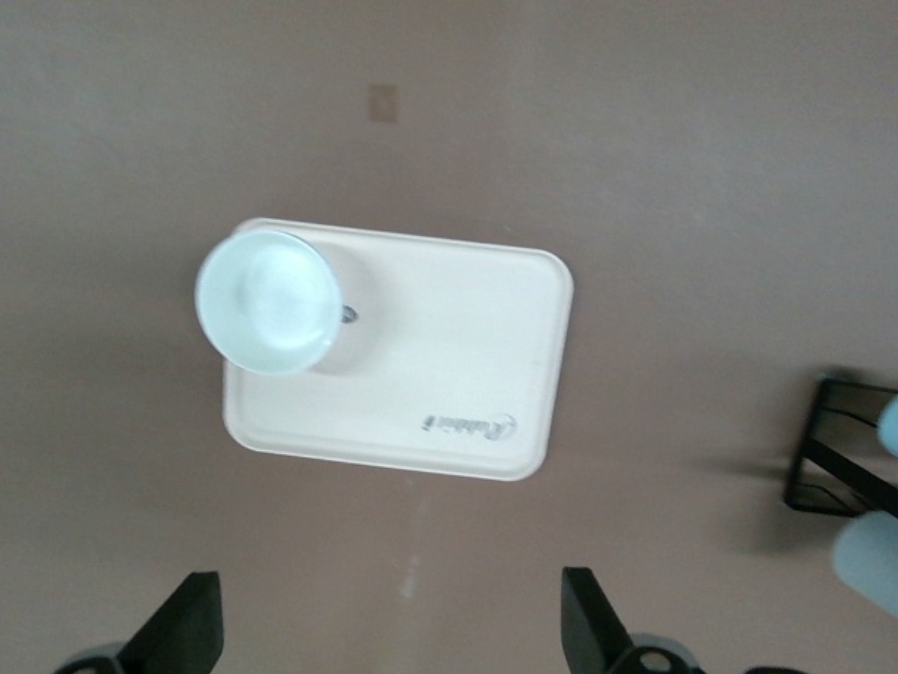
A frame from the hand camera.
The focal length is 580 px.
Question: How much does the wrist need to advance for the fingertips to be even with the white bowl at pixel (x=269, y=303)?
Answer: 14.0 inches

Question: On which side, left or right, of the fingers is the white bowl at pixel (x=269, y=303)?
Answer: Left

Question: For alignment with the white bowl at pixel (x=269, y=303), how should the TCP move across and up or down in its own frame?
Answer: 5.3 inches to the left and 3.3 inches up

